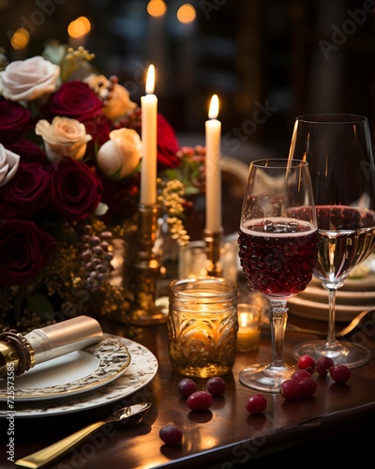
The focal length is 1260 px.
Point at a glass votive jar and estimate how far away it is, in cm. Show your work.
Position in the image: (202, 325)
Edges: (202, 377), (203, 278)
Apparent size = sqrt((203 - 202)**2 + (377 - 278)**2) = 99 px
Physical size ~ 8.5 cm
Distance from the camera = focal length * physical size / apparent size = 1260 * 8.5 / 99 = 108.2 cm
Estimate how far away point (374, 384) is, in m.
1.061
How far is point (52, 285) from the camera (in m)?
1.161
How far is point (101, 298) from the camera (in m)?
1.197
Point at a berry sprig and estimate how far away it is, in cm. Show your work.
Position in the image: (96, 258)
Edges: (91, 226), (94, 292)
Apparent size = sqrt((94 - 91)**2 + (292 - 226)**2) = 66 px
Physical size ~ 6.0 cm
Distance from the camera = focal length * physical size / apparent size = 1260 * 6.0 / 66 = 114.5 cm
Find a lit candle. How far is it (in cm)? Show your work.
Position in the image: (148, 142)
Edges: (148, 204), (150, 65)
Apparent size = sqrt((150 - 148)**2 + (204 - 65)**2) = 139 px
Physical size ~ 13.2 cm
Distance from the camera = focal length * physical size / apparent size = 1260 * 13.2 / 139 = 119.7 cm
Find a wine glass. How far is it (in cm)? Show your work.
Position in the image: (277, 252)
Edges: (270, 391), (281, 160)
Apparent size = sqrt((281 - 270)**2 + (391 - 160)**2) = 231 px
Physical size ~ 19.1 cm
Distance from the camera = focal length * physical size / apparent size = 1260 * 19.1 / 231 = 104.2 cm
